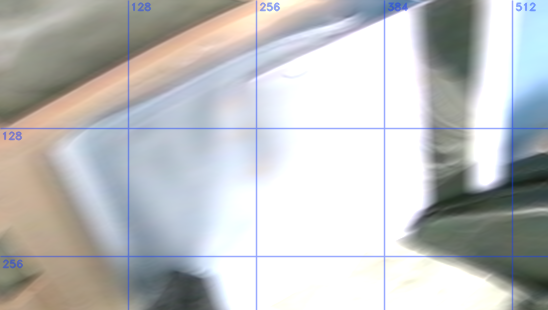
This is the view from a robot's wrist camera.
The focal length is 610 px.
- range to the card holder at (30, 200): 0.108m.
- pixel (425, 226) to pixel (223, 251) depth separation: 0.026m.
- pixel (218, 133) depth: 0.120m.
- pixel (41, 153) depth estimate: 0.102m.
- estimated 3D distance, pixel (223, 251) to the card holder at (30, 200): 0.052m.
